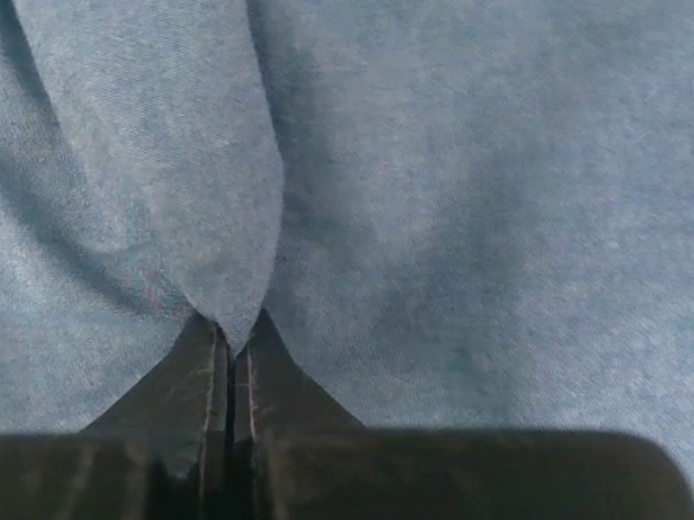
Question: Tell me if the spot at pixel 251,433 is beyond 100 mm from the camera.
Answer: No

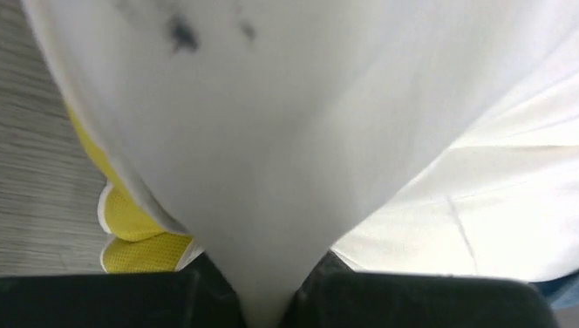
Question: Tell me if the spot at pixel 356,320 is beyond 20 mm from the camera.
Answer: Yes

